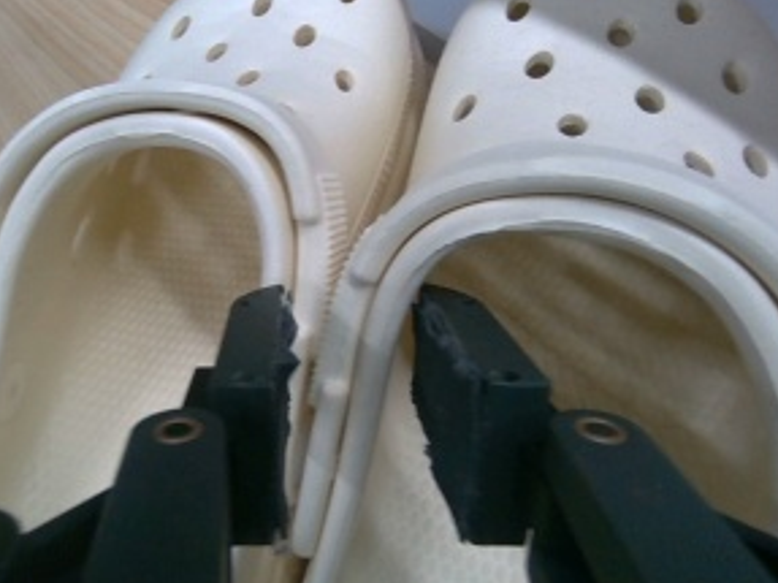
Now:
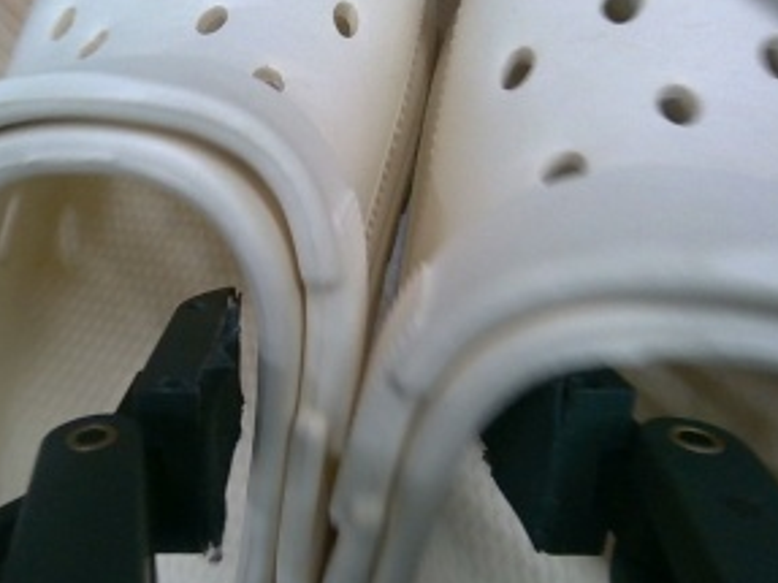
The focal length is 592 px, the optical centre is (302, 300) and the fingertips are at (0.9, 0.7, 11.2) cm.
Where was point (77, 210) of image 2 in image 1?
[133, 234]
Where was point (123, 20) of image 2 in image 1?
[187, 75]
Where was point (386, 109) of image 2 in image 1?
[374, 143]
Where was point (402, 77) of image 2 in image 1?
[389, 125]
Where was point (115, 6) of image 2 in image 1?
[182, 69]
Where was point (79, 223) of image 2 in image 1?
[134, 243]
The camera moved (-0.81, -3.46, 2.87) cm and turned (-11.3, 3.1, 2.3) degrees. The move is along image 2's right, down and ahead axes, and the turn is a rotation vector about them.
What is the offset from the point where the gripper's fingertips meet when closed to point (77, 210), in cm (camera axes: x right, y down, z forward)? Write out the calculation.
Same point in image 1: (133, 234)
Lens distortion: small
Without the rotation = (133, 234) rotated by (11.3, -3.1, -2.3) degrees = (85, 117)
Shift in y = 117 − 210 = -93 px
Pixels from centre = 117 − 300 = -183 px
Depth = (focal length × move down − pixels from centre × move ahead) ÷ shift = (592 × (-3.46) − (-183) × 2.87) ÷ (-93) = (-2048.32 − (-525.21)) ÷ (-93) = -1523.11 ÷ (-93) = 16.4 cm
Right of the camera = (x − centre x) × depth ÷ focal length = (77 − 302) × 16.4 ÷ 592 = -6.2 cm
Down from the camera = (y − centre y) × depth ÷ focal length = (210 − 300) × 16.4 ÷ 592 = -2.5 cm
From the fingertips = (right, down, depth) − fingertips = (-6.2, -2.5, 16.4) − (0.9, 0.7, 11.2) = (-7.1, -3.2, 5.2) cm
Would the fingertips close on that exact spot? no
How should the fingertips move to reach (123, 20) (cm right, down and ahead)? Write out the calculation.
Same point in image 1: (187, 75)
Lens distortion: small
Without the rotation = (187, 75) rotated by (11.3, -3.1, -2.3) degrees = (127, -69)
Shift in y = -69 − 20 = -89 px
Pixels from centre = -69 − 300 = -369 px
Depth = (focal length × move down − pixels from centre × move ahead) ÷ shift = (592 × (-3.46) − (-369) × 2.87) ÷ (-89) = (-2048.32 − (-1059.03)) ÷ (-89) = -989.29 ÷ (-89) = 11.1 cm
Right of the camera = (x − centre x) × depth ÷ focal length = (123 − 302) × 11.1 ÷ 592 = -3.4 cm
Down from the camera = (y − centre y) × depth ÷ focal length = (20 − 300) × 11.1 ÷ 592 = -5.2 cm
From the fingertips = (right, down, depth) − fingertips = (-3.4, -5.2, 11.1) − (0.9, 0.7, 11.2) = (-4.3, -5.9, -0.1) cm
Would the fingertips close on that exact spot? no
